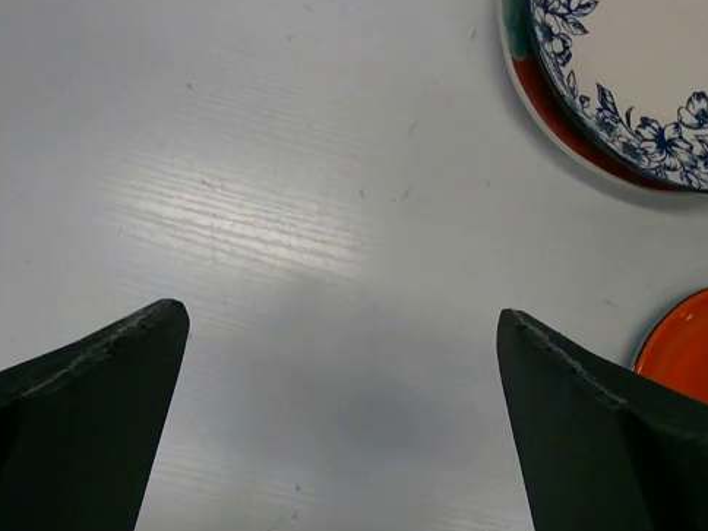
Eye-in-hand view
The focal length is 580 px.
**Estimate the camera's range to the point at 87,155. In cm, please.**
32.2 centimeters

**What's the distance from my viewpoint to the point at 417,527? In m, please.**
0.335 meters

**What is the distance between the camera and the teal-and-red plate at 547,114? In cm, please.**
31.8 centimeters

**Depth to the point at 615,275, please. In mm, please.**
349 millimeters

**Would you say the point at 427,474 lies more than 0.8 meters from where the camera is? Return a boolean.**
false

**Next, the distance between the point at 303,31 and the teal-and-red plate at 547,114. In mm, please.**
149 millimeters

